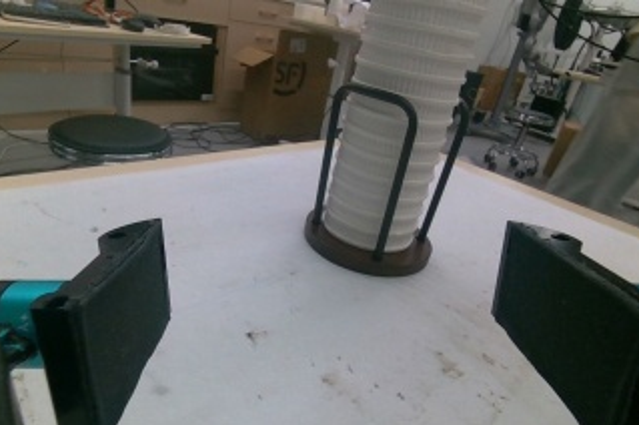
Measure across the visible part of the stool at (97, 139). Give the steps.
Physical size ≈ 30.3 cm
Endpoints: (49, 139), (171, 139)
Size in the image = 171 - 49 = 122 px
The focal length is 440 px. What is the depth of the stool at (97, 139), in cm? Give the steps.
Depth = focal length × physical size / size in the image = 440 × 30.3 / 122 = 109.3 cm
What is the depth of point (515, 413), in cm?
23.1
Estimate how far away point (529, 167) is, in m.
3.182
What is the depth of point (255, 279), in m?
0.301
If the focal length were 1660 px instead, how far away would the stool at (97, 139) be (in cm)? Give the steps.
Depth = focal length × physical size / size in the image = 1660 × 30.3 / 122 = 412.3 cm
